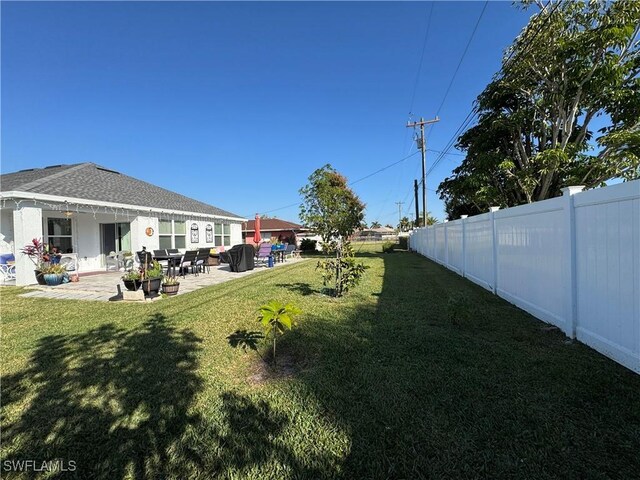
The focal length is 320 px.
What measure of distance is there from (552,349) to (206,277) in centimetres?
1033

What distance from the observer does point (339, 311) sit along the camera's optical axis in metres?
5.85

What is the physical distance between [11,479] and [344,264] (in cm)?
556

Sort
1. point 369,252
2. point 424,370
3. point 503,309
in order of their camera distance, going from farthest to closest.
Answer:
point 369,252 → point 503,309 → point 424,370

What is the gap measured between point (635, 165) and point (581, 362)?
12022 mm

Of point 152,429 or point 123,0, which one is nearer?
point 152,429

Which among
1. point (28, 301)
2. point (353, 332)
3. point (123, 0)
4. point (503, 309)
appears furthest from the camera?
point (123, 0)

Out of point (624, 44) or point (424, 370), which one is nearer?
point (424, 370)

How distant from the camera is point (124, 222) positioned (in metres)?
14.0

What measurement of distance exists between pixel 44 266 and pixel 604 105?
19363 millimetres

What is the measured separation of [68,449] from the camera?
2.30 m

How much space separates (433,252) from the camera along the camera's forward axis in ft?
55.7

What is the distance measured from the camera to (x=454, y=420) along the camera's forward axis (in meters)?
2.48

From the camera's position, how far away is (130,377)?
338 cm

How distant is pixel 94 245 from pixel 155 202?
3127mm

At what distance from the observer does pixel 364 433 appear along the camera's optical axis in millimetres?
2383

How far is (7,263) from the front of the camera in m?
10.6

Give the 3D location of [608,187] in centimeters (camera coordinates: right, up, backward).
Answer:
(297, 54, -334)

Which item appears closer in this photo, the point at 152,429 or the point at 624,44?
the point at 152,429

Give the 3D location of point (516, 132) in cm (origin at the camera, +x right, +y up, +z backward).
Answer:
(837, 458, -1384)

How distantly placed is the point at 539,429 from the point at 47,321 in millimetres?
7145

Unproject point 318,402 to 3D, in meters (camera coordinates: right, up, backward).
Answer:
(-0.01, -1.42, -2.84)

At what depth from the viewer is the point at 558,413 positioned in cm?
250
